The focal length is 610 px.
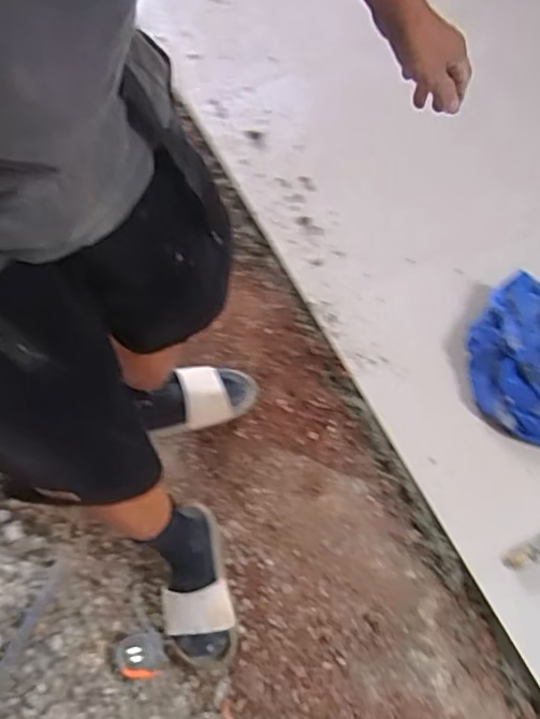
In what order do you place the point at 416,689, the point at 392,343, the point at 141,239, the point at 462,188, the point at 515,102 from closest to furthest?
the point at 141,239
the point at 416,689
the point at 392,343
the point at 462,188
the point at 515,102

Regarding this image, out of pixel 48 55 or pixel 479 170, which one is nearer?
pixel 48 55

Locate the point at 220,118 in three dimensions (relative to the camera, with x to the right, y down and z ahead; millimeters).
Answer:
(-93, -522, 1474)

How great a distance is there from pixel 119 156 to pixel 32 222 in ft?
0.294

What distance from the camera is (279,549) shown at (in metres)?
1.072

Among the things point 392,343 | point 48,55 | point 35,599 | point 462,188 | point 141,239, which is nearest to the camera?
point 48,55

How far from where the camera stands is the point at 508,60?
5.667ft

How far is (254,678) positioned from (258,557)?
0.202m

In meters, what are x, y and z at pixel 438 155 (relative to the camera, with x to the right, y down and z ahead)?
(0.445, -0.513, 1.593)

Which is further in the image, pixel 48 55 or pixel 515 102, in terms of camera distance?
pixel 515 102

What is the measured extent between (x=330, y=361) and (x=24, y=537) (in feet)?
2.089

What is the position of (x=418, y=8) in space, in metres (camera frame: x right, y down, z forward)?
(0.139, -0.311, 0.580)

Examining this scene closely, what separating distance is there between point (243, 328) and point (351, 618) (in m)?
0.603

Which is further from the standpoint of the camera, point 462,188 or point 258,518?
point 462,188

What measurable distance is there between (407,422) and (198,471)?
40.4cm

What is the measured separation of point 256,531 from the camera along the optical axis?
1.079 metres

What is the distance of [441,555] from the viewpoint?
101.8 centimetres

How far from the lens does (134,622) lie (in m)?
1.030

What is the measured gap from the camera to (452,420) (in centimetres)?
111.0

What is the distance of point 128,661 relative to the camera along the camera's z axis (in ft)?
3.171

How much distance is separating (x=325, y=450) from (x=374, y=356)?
0.676 feet

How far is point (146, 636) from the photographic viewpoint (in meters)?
0.997

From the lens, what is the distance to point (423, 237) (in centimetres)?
135.6
